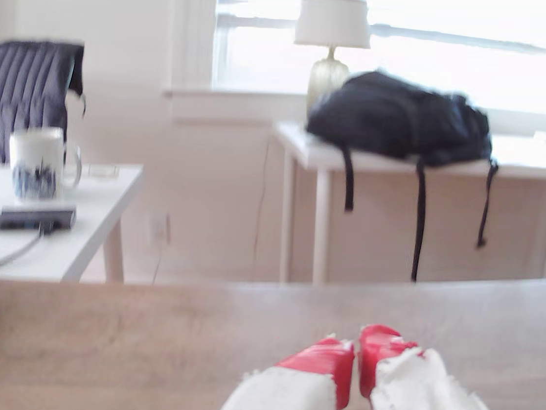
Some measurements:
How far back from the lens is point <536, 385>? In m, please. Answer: 0.418
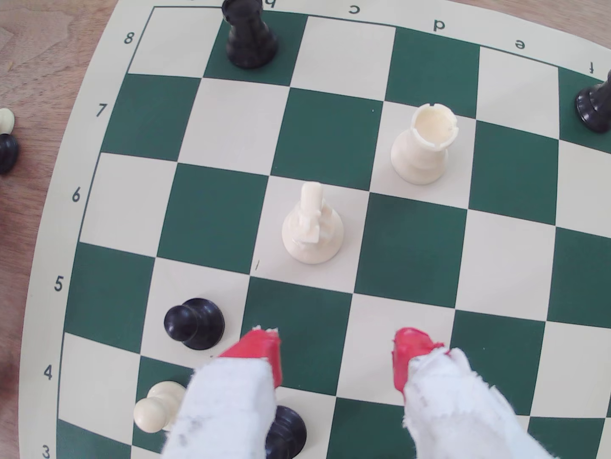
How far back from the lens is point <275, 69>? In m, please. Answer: 0.200
